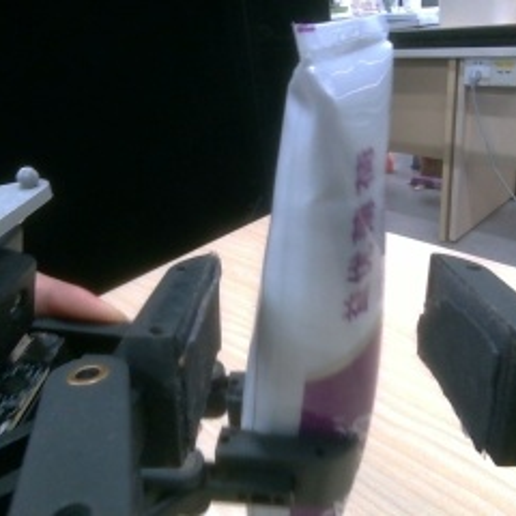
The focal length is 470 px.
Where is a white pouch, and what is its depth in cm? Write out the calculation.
Location: (314, 349)
Endpoints: (272, 219), (383, 230)
Span in pixels = √((383 - 272)² + (230 - 219)²) = 112 px
Physical span ≈ 2.5 cm
Depth = focal length · physical span / span in pixels = 470 · 2.5 / 112 = 10.5 cm
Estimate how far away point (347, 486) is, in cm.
13.6
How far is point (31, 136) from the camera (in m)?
1.06
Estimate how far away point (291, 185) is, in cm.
10.2
